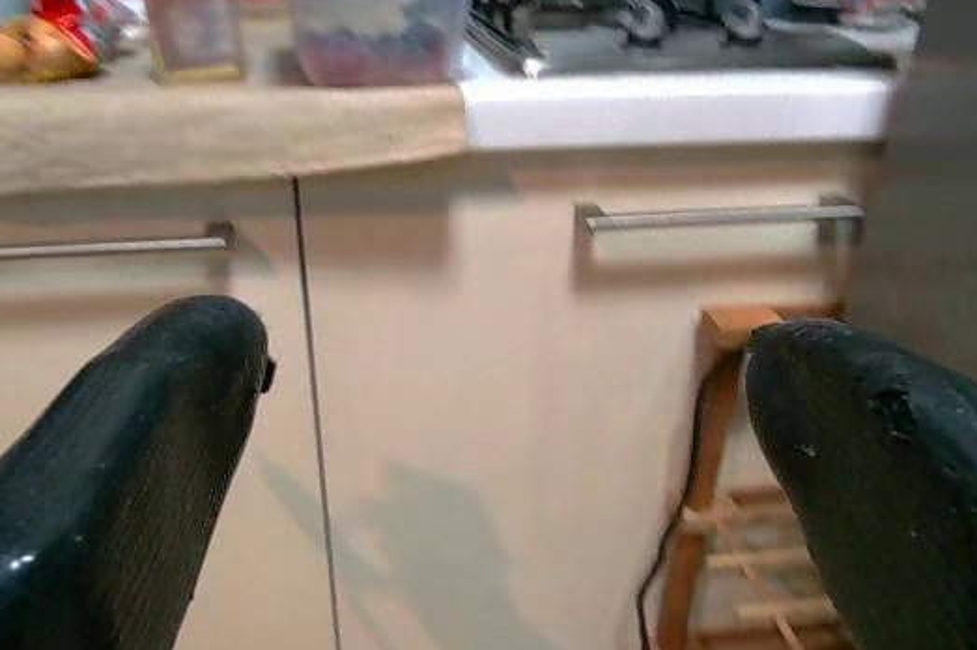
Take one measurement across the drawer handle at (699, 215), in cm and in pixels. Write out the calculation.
Real span ≈ 20.3 cm
Edge pixels: (578, 217), (863, 213)
Span in the image = √((863 - 578)² + (217 - 213)²) = 285 px
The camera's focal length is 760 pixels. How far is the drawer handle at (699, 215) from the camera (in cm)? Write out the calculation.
Distance = focal length × real span / span in the image = 760 × 20.3 / 285 = 54.1 cm
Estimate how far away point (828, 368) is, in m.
0.083
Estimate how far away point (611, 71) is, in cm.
49.6
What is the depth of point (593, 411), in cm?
57.5
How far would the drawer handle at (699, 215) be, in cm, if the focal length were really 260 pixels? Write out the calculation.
Distance = focal length × real span / span in the image = 260 × 20.3 / 285 = 18.5 cm
